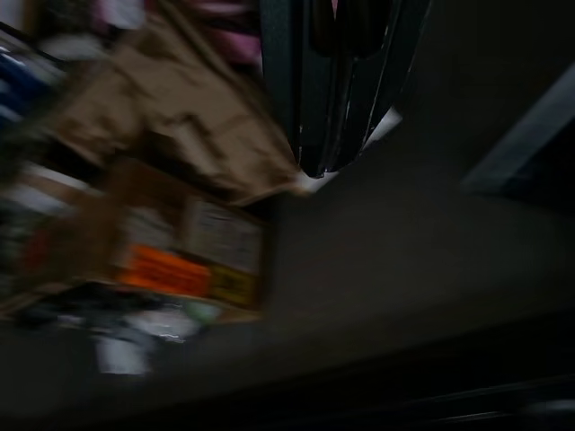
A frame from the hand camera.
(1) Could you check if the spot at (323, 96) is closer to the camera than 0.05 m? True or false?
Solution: false
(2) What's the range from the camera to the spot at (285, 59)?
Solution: 0.068 m
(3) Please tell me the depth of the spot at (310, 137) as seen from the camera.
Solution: 0.086 m
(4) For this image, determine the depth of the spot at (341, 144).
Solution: 0.089 m
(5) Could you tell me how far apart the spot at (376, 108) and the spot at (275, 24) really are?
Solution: 0.030 m
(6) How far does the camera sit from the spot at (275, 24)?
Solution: 0.063 m
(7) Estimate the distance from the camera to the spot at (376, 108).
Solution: 0.081 m
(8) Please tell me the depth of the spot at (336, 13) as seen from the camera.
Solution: 0.067 m
